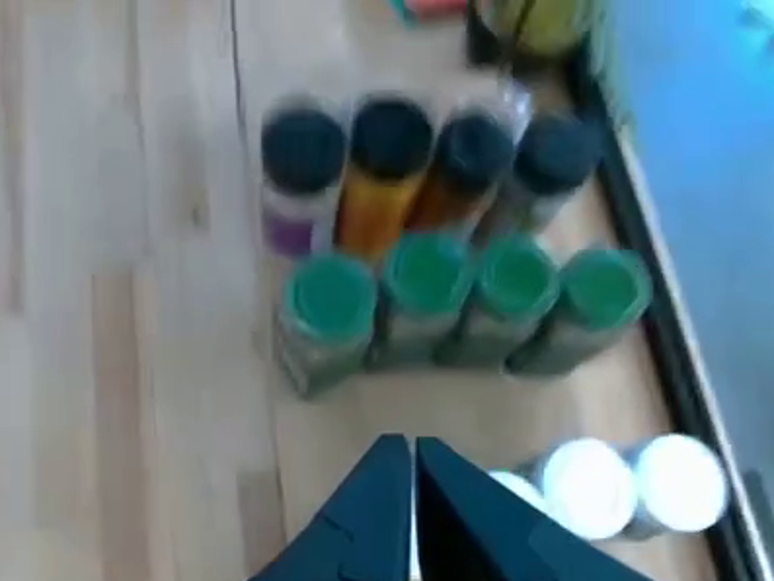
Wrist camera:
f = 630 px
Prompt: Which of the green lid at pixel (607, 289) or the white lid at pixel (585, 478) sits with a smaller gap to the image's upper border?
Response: the green lid

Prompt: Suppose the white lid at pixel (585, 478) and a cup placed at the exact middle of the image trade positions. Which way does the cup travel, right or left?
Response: right

